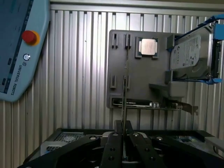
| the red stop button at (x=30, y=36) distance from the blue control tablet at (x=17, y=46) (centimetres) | 5.2 |
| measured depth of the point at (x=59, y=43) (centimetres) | 38.3 |
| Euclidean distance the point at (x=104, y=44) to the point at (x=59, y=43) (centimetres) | 12.7 |
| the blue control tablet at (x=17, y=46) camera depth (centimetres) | 34.6 |
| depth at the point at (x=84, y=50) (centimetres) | 38.6 |
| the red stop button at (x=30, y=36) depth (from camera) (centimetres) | 32.5 |
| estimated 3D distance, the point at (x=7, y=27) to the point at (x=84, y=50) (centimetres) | 19.8 |
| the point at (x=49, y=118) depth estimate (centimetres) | 38.8 |
